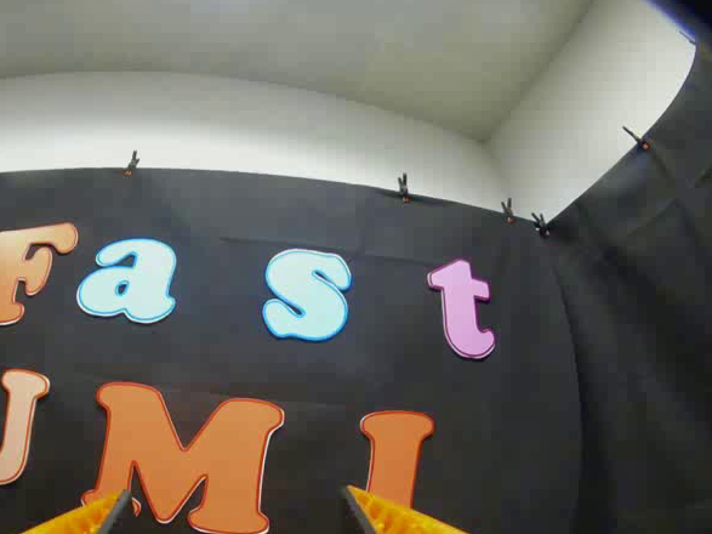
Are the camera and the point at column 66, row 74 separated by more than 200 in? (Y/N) N.
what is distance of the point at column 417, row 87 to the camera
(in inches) 99.6 in.
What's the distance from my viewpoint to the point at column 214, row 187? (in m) 1.015 m.
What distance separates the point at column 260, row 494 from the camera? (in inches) 22.7 in.
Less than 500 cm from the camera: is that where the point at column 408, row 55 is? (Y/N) Y.
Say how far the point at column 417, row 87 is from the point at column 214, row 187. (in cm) 211.5 cm.
